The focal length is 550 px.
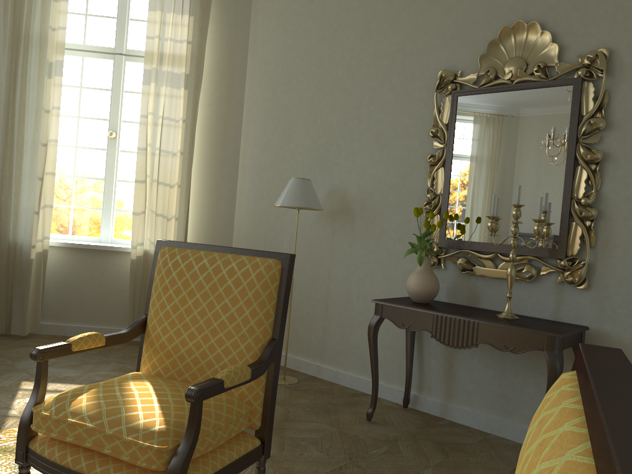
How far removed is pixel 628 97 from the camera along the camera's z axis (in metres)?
3.03

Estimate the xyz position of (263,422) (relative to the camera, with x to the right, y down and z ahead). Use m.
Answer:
(-0.20, 0.70, 2.07)

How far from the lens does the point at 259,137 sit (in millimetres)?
4988

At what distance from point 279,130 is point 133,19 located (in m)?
1.96

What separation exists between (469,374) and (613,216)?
131 centimetres

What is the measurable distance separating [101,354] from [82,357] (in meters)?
0.17

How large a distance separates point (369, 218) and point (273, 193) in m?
1.07

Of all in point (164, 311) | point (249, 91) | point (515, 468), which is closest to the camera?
point (164, 311)

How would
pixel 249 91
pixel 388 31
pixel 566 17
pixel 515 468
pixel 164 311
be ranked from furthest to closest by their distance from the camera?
pixel 249 91 → pixel 388 31 → pixel 566 17 → pixel 515 468 → pixel 164 311

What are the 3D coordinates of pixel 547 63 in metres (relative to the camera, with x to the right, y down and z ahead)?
(1.38, -1.04, 3.30)

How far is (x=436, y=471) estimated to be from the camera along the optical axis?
2834 mm

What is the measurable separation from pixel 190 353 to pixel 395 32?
2.93 metres

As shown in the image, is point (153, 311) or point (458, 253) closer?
point (153, 311)

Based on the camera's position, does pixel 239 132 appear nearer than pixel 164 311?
No

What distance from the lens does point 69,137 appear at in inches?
211

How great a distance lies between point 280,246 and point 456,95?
1951 mm

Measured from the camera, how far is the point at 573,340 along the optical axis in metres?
2.90

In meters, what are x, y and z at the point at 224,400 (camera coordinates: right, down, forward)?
(-0.32, 0.58, 1.95)

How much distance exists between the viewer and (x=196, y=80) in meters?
4.98

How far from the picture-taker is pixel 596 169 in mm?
3100

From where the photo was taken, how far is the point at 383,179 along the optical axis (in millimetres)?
4081

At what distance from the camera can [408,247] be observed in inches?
154

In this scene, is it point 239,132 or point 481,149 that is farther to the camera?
point 239,132
